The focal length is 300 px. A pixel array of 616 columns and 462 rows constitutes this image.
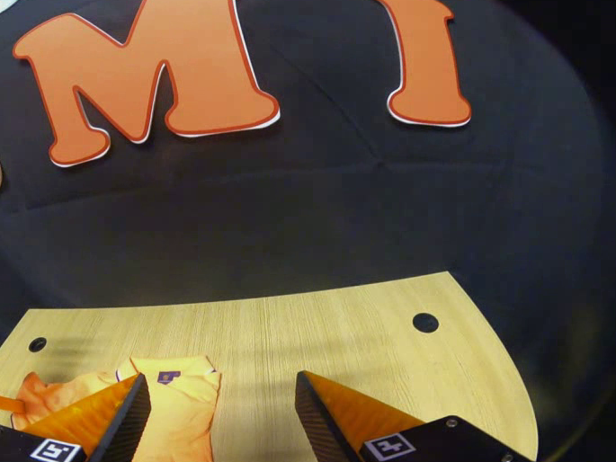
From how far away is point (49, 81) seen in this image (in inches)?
9.39

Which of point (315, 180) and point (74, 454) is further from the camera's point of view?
point (315, 180)

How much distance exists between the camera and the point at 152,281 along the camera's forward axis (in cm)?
50.8

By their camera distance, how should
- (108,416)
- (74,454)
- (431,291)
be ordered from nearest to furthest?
1. (74,454)
2. (108,416)
3. (431,291)

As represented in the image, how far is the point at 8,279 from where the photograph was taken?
44.4cm

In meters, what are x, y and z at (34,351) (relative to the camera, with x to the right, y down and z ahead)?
(-0.569, 0.297, 0.356)

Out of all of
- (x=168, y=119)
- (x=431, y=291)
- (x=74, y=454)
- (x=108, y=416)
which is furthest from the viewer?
(x=431, y=291)

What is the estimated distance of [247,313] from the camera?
544mm

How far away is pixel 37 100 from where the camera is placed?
251 mm

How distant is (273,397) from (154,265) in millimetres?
350

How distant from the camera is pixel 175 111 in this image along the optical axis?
0.32m

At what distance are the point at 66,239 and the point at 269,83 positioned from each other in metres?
0.49

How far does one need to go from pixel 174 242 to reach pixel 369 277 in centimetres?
38.4

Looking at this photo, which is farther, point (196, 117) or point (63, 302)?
point (63, 302)

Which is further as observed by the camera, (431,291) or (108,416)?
(431,291)

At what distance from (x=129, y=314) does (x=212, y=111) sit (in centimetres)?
50.7

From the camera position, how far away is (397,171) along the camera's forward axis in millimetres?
428

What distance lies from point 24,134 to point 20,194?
150 mm

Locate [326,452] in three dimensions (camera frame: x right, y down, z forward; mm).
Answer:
(17, 94, 82)

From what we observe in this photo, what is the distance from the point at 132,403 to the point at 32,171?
0.51m

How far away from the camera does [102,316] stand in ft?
1.64

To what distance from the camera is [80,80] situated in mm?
257

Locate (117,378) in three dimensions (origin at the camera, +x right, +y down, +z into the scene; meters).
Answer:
(-0.304, 0.287, 0.346)
